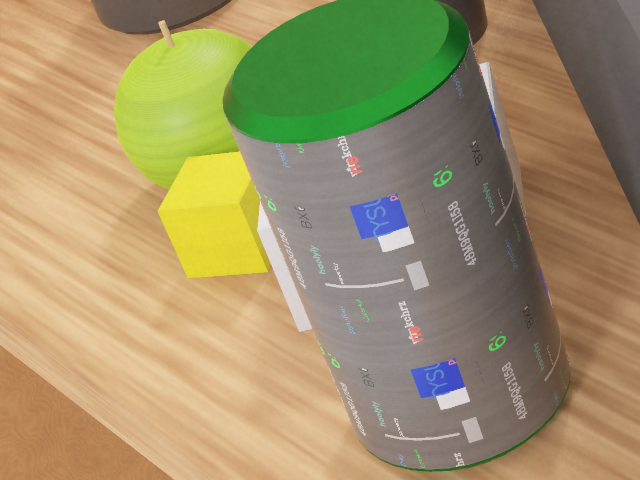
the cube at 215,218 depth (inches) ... 22.7
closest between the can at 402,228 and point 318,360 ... can at 402,228
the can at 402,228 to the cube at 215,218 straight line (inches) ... 6.3
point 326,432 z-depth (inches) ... 20.0
